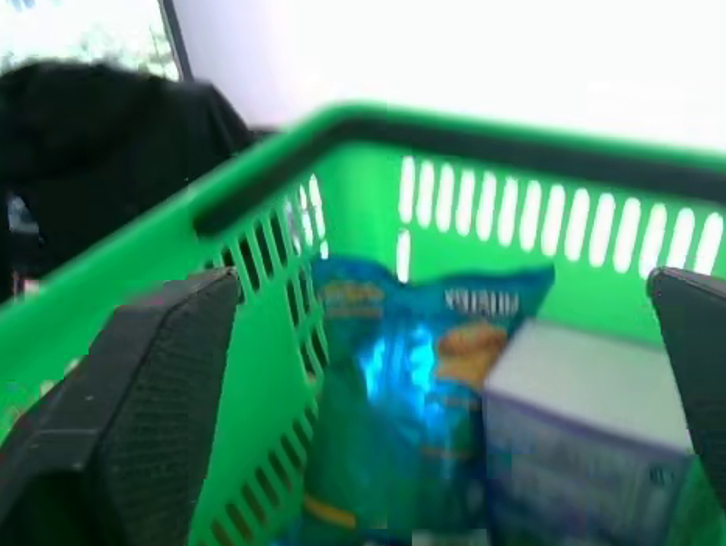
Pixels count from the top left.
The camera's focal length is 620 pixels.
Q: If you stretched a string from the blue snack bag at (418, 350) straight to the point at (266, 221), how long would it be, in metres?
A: About 0.104 m
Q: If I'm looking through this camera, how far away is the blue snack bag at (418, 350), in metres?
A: About 0.322 m
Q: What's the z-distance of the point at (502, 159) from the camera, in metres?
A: About 0.311 m
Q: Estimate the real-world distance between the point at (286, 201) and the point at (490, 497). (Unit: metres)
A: About 0.187 m
